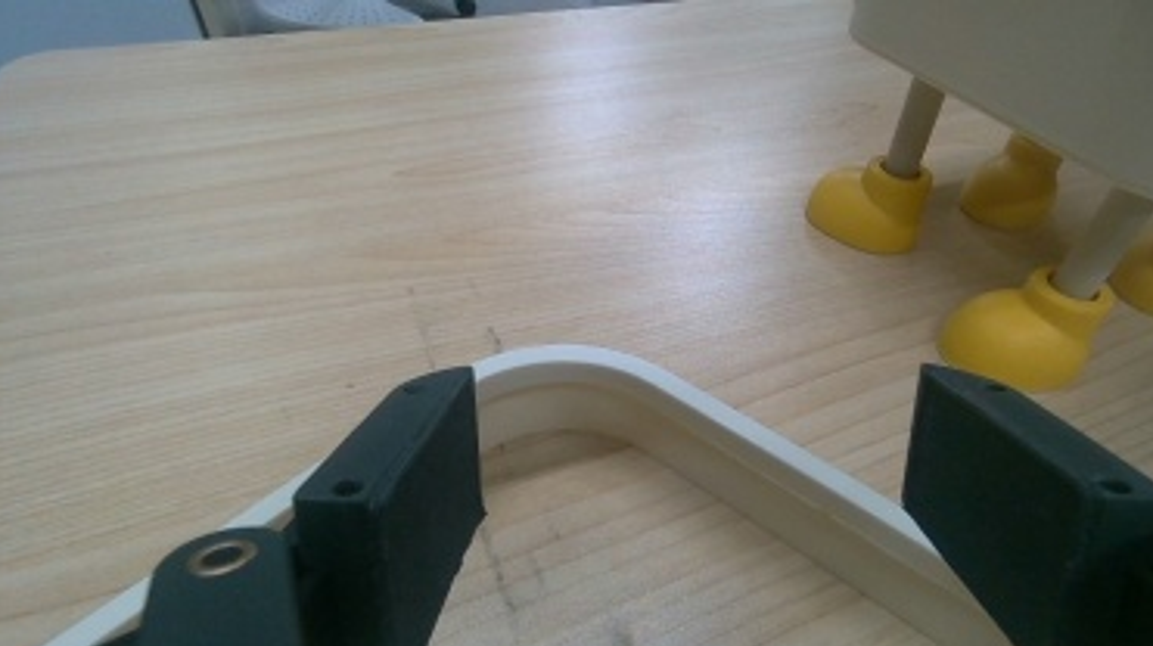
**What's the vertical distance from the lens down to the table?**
15 cm

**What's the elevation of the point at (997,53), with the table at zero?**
9 cm

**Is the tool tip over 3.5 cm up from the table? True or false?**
True

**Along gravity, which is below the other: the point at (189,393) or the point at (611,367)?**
The point at (189,393)

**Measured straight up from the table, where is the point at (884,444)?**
0 cm

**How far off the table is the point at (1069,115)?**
8 cm

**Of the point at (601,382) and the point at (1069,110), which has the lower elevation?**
The point at (601,382)

